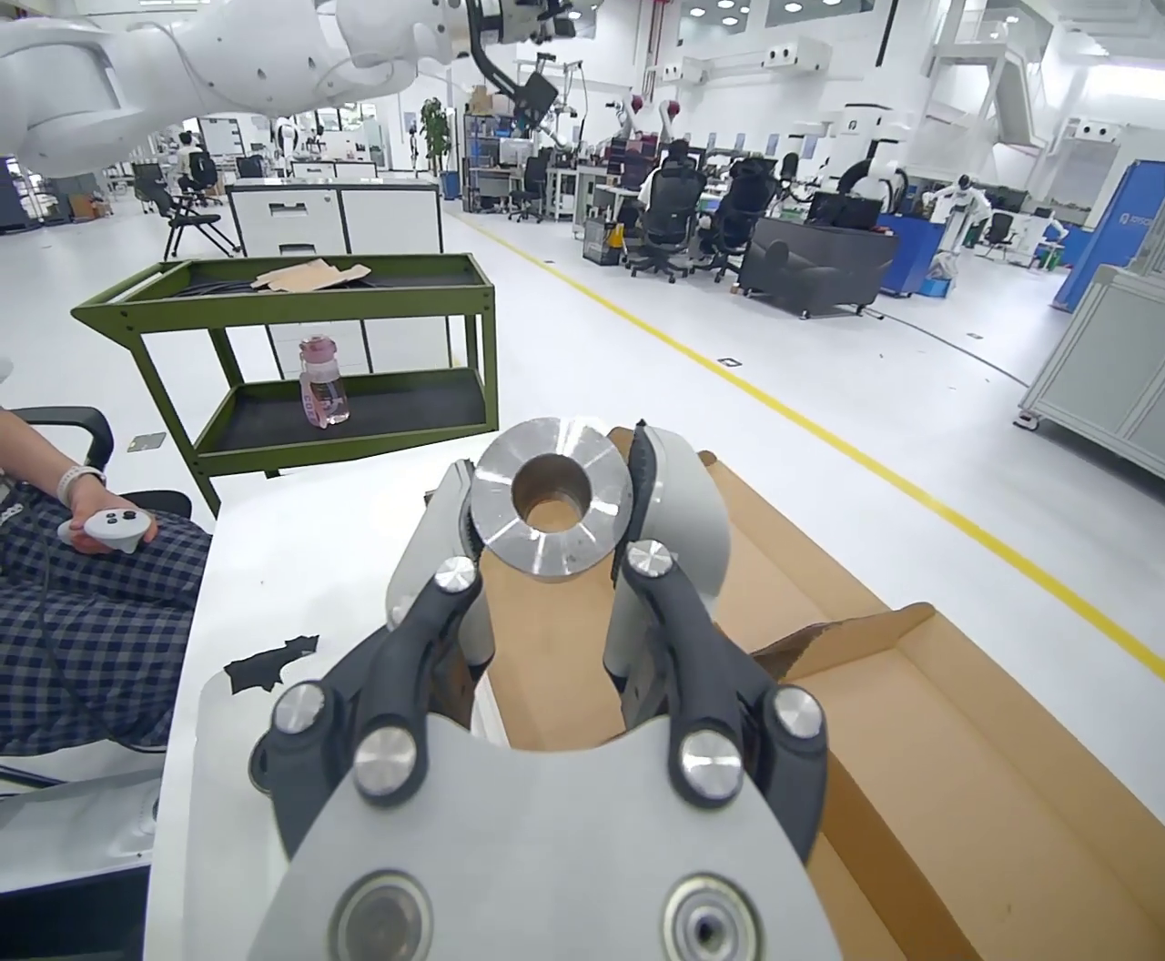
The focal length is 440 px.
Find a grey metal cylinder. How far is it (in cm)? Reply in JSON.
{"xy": [548, 459], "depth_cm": 11.5}
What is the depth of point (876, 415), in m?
2.00
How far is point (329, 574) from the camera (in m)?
0.50
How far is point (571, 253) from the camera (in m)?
4.27
